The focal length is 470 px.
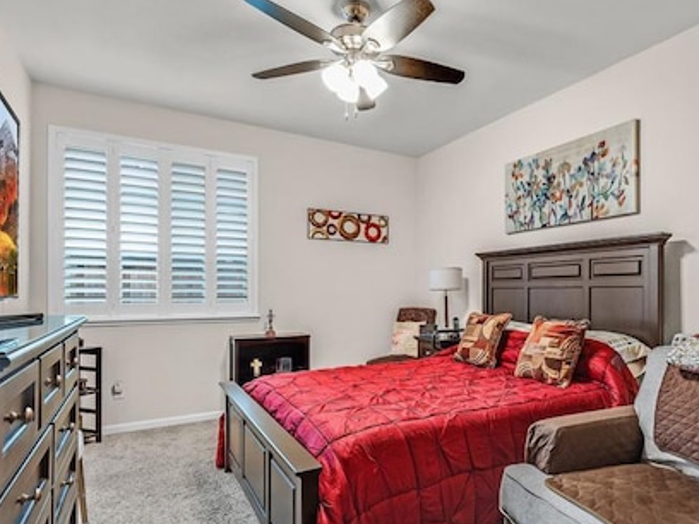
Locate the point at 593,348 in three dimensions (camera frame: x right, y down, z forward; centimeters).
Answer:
(148, 52, 264)

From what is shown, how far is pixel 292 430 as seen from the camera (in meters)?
2.22

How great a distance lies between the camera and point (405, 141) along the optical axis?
5044 millimetres

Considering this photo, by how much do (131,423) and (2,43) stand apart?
9.31 ft

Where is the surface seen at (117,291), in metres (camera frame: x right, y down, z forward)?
(-1.88, 0.27, 4.34)

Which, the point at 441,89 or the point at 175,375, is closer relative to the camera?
the point at 441,89

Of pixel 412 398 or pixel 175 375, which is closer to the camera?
pixel 412 398

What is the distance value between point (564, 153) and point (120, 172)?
3.64m

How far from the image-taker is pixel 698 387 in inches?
60.6

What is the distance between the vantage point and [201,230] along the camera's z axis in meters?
4.63

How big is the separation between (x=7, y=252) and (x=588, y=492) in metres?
2.68

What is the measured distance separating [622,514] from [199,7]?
316 cm

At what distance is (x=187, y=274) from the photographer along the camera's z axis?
180 inches

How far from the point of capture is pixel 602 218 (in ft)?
10.6

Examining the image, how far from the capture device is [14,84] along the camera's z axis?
359 centimetres

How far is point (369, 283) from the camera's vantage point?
17.3ft

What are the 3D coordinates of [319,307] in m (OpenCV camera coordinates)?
(-0.27, 0.48, 5.03)

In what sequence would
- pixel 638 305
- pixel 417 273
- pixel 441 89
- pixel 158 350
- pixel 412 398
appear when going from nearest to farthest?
pixel 412 398
pixel 638 305
pixel 441 89
pixel 158 350
pixel 417 273

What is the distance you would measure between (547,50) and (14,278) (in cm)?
331

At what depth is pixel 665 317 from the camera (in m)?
2.74

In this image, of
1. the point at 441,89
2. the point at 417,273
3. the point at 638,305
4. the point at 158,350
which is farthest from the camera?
the point at 417,273

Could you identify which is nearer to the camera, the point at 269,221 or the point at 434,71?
the point at 434,71

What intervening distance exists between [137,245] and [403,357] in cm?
255
